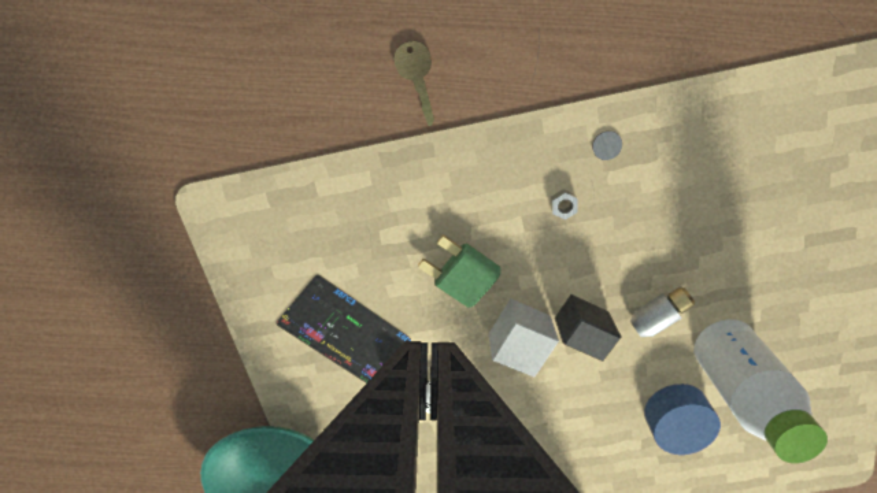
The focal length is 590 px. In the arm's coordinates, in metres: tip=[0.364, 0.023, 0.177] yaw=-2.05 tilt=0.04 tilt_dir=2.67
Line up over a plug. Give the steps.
Plug: at (463, 273)
Going straight down, the gripper lands at: (434, 149)
Error right in the picture ≈ 0.021 m
Error up in the picture ≈ -0.080 m
Picture right, in the arm's axes = (cos(yaw), sin(yaw)) = (cos(-2.05), sin(-2.05)) = (-0.461, -0.887)
Picture up, in the arm's axes = (-sin(yaw), cos(yaw)) = (0.887, -0.461)
Move = error right × picture right + error up × picture up = 0.021 × (-0.461, -0.887) + (-0.080) × (0.887, -0.461) = (-0.081, 0.018) m
New position = tip + move = (0.364, 0.023) + (-0.081, 0.018) = (0.283, 0.041) m
Distance to move = √((-0.081)² + 0.018²) = 0.083 m
Lined up before moving (within 0.02 m)? 0.083 ≥ 0.02, so no
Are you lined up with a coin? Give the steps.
Coin: at (607, 145)
Going straight down, the gripper lands at: (434, 149)
Error right in the picture ≈ 0.110 m
Error up in the picture ≈ 0.005 m
Picture right, in the arm's axes = (cos(yaw), sin(yaw)) = (cos(-2.05), sin(-2.05)) = (-0.461, -0.887)
Picture up, in the arm's axes = (-sin(yaw), cos(yaw)) = (0.887, -0.461)
Move = error right × picture right + error up × picture up = 0.110 × (-0.461, -0.887) + 0.005 × (0.887, -0.461) = (-0.046, -0.100) m
New position = tip + move = (0.364, 0.023) + (-0.046, -0.100) = (0.318, -0.077) m
Distance to move = √((-0.046)² + (-0.100)²) = 0.110 m
Lined up (within 0.02 m)? 0.110 ≥ 0.02, so no
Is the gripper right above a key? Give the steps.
Key: at (415, 71)
Going straight down, the gripper lands at: (434, 149)
Error right in the picture ≈ -0.012 m
Error up in the picture ≈ 0.048 m
Picture right, in the arm's axes = (cos(yaw), sin(yaw)) = (cos(-2.05), sin(-2.05)) = (-0.461, -0.887)
Picture up, in the arm's axes = (-sin(yaw), cos(yaw)) = (0.887, -0.461)
Move = error right × picture right + error up × picture up = -0.012 × (-0.461, -0.887) + 0.048 × (0.887, -0.461) = (0.048, -0.011) m
New position = tip + move = (0.364, 0.023) + (0.048, -0.011) = (0.412, 0.012) m
Distance to move = √(0.048² + (-0.011)²) = 0.049 m
Lined up (within 0.02 m)? 0.049 ≥ 0.02, so no
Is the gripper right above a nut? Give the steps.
Nut: at (569, 208)
Going straight down, the gripper lands at: (434, 149)
Error right in the picture ≈ 0.090 m
Error up in the picture ≈ -0.037 m
Picture right, in the arm's axes = (cos(yaw), sin(yaw)) = (cos(-2.05), sin(-2.05)) = (-0.461, -0.887)
Picture up, in the arm's axes = (-sin(yaw), cos(yaw)) = (0.887, -0.461)
Move = error right × picture right + error up × picture up = 0.090 × (-0.461, -0.887) + (-0.037) × (0.887, -0.461) = (-0.074, -0.063) m
New position = tip + move = (0.364, 0.023) + (-0.074, -0.063) = (0.290, -0.040) m
Distance to move = √((-0.074)² + (-0.063)²) = 0.097 m
Lined up (within 0.02 m)? 0.097 ≥ 0.02, so no
